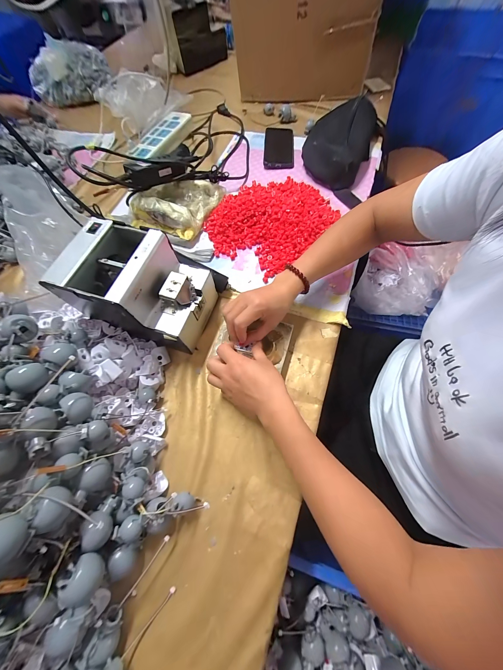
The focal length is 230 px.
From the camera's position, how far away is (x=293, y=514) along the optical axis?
0.301 metres

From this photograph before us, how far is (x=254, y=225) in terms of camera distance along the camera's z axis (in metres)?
0.502

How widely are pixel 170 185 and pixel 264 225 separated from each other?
0.252 metres

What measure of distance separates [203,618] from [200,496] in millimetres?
120

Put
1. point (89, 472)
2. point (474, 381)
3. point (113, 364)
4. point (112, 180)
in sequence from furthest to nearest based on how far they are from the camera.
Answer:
1. point (112, 180)
2. point (113, 364)
3. point (89, 472)
4. point (474, 381)

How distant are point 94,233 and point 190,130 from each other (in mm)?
649

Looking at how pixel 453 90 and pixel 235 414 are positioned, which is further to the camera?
pixel 453 90

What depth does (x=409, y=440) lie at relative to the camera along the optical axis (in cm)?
32.0

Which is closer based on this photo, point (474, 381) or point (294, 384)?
point (474, 381)

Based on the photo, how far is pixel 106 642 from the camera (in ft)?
0.811

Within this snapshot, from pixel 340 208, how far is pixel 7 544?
0.702 meters

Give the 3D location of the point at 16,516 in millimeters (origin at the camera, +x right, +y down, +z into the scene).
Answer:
(-207, 160, 205)

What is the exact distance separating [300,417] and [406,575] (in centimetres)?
14.4

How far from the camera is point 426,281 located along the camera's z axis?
0.754m

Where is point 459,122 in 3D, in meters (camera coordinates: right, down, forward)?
(1.113, -1.133, 1.239)

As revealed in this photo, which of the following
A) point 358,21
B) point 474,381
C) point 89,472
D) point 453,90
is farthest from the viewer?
point 453,90

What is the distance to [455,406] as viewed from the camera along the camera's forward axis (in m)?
0.202

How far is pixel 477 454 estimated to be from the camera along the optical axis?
0.180 metres

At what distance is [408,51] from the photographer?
3.302 feet

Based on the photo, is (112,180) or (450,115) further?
(450,115)

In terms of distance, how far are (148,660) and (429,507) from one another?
0.377 meters

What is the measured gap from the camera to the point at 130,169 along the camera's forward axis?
1.579 ft

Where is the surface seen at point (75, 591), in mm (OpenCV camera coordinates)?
(-170, 248, 225)
